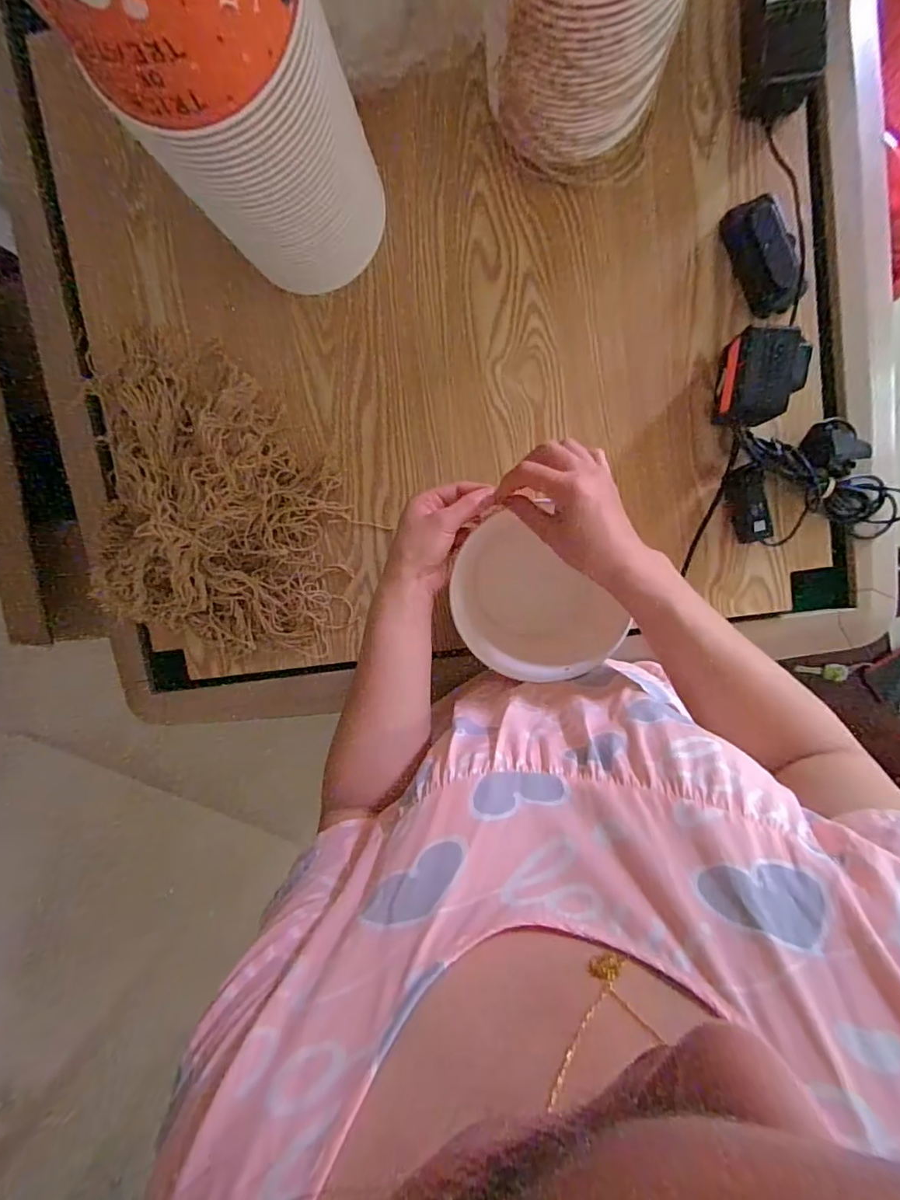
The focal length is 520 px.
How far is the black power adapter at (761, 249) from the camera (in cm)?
51.8
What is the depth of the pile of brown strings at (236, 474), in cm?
59.2
